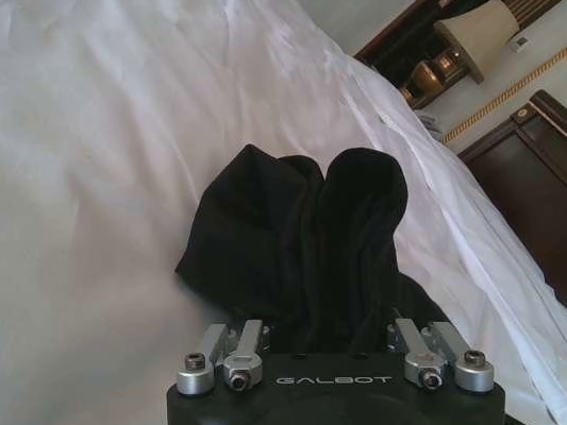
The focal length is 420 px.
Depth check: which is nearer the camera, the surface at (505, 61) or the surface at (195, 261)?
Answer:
the surface at (195, 261)
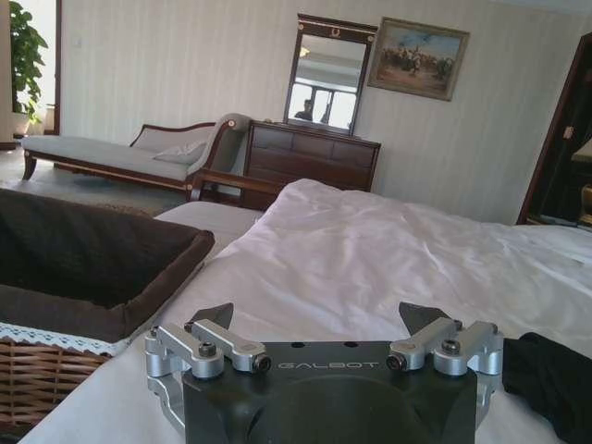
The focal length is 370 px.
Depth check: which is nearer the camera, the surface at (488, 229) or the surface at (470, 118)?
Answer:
the surface at (488, 229)
